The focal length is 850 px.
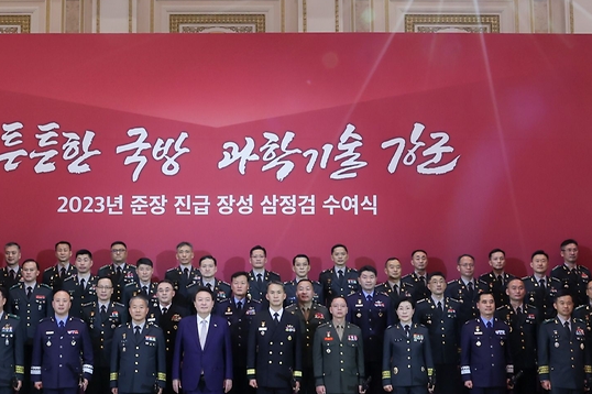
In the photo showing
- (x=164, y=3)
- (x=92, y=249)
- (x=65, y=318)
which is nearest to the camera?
(x=65, y=318)

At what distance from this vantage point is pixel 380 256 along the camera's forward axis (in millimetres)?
7848

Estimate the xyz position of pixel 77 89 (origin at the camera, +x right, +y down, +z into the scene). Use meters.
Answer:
(-2.03, -1.00, 7.82)

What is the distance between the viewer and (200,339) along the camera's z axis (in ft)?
20.7

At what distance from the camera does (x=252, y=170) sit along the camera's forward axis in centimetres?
784

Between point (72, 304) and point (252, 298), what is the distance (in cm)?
148

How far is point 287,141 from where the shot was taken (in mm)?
7905

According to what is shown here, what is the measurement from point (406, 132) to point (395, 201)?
0.65 meters

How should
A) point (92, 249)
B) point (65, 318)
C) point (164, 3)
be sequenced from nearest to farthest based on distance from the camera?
point (65, 318) < point (92, 249) < point (164, 3)

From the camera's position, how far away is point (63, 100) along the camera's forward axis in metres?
7.79

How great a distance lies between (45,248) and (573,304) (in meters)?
4.55

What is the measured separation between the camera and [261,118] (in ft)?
26.0

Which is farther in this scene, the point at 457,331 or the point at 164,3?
the point at 164,3

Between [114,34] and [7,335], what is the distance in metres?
3.08

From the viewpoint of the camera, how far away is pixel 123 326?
20.7ft

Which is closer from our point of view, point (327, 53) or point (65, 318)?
point (65, 318)

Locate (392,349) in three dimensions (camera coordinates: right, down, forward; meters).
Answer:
(0.71, 1.14, 6.46)

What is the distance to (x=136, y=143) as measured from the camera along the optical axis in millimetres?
7788

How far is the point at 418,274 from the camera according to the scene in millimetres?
7560

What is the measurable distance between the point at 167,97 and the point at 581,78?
12.6 ft

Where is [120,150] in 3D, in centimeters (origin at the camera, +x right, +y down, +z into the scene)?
(-161, -43, 776)

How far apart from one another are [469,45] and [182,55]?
2674 millimetres

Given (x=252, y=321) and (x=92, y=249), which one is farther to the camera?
(x=92, y=249)
